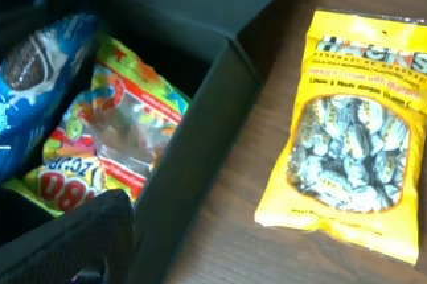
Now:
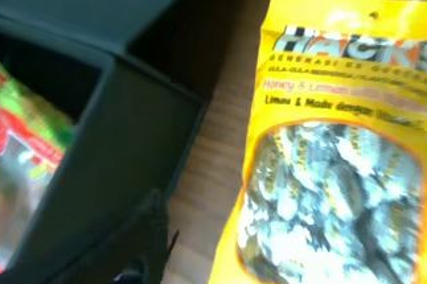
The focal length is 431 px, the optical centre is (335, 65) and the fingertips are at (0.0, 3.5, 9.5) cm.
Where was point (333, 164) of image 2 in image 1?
[352, 124]
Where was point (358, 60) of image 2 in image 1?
[373, 59]
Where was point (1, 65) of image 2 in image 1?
[123, 45]
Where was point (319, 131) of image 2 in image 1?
[344, 102]
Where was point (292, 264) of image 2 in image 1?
[322, 184]
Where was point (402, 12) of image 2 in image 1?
[403, 32]
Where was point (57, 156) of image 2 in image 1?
[163, 107]
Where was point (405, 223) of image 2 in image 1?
[396, 163]
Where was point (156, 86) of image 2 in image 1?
[242, 66]
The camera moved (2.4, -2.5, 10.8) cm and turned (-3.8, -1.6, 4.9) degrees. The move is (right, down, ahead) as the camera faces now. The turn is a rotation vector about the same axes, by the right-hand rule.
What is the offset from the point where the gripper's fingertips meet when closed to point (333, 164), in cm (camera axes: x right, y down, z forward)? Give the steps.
Match in image 1: (352, 124)
Lens distortion: small
Without the rotation = (352, 124) rotated by (3.8, 1.6, -4.9) degrees = (368, 93)
Shift in y = 93 − 164 = -71 px
Pixels from centre = 93 − 65 = 28 px
Depth = (focal length × move down − pixels from centre × move ahead) ÷ shift = (431 × (-2.5) − 28 × 10.8) ÷ (-71) = (-1077.5 − 302.4) ÷ (-71) = -1379.9 ÷ (-71) = 19.4 cm
Right of the camera = (x − centre x) × depth ÷ focal length = (333 − 335) × 19.4 ÷ 431 = -0.1 cm
Down from the camera = (y − centre y) × depth ÷ focal length = (164 − 65) × 19.4 ÷ 431 = 4.5 cm
From the fingertips = (right, down, depth) − fingertips = (-0.1, 4.5, 19.4) − (0.0, 3.5, 9.5) = (-0.1, 1.0, 9.9) cm
Would closing now pinch that exact spot? no
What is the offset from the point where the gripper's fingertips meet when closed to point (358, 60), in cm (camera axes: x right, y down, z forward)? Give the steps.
Match in image 1: (373, 59)
Lens distortion: small
Without the rotation = (373, 59) rotated by (3.8, 1.6, -4.9) degrees = (383, 27)
Shift in y = 27 − 60 = -33 px
Pixels from centre = 27 − 65 = -38 px
Depth = (focal length × move down − pixels from centre × move ahead) ÷ shift = (431 × (-2.5) − (-38) × 10.8) ÷ (-33) = (-1077.5 − (-410.4)) ÷ (-33) = -667.1 ÷ (-33) = 20.2 cm
Right of the camera = (x − centre x) × depth ÷ focal length = (358 − 335) × 20.2 ÷ 431 = 1.1 cm
Down from the camera = (y − centre y) × depth ÷ focal length = (60 − 65) × 20.2 ÷ 431 = -0.2 cm
From the fingertips = (right, down, depth) − fingertips = (1.1, -0.2, 20.2) − (0.0, 3.5, 9.5) = (1.1, -3.7, 10.7) cm
Would closing now pinch that exact spot? no
